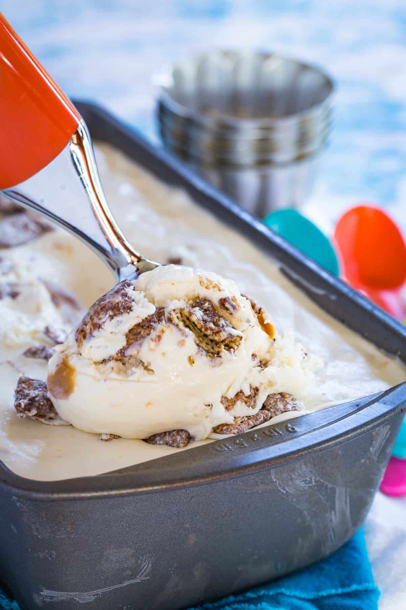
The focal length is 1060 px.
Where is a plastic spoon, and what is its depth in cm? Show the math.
Pixel: (303, 237)
Edge pixels: (272, 211), (338, 267)
Apparent size = √((338 - 272)² + (267 - 211)²) = 87 px
True size ≈ 3.3 cm
Distance = focal length × true size / apparent size = 1060 × 3.3 / 87 = 40.2 cm
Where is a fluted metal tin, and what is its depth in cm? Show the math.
Pixel: (248, 124)
Edge pixels: (157, 77), (318, 161)
Apparent size = √((318 - 157)² + (161 - 77)²) = 182 px
True size ≈ 8.1 cm
Distance = focal length × true size / apparent size = 1060 × 8.1 / 182 = 47.2 cm
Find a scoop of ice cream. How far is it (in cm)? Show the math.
Pixel: (172, 358)
Edge pixels: (48, 371), (316, 360)
Apparent size = √((316 - 48)² + (371 - 360)²) = 268 px
True size ≈ 7.4 cm
Distance = focal length × true size / apparent size = 1060 × 7.4 / 268 = 29.3 cm
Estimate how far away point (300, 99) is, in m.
0.493
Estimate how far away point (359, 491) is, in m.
0.317
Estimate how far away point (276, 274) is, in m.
0.365
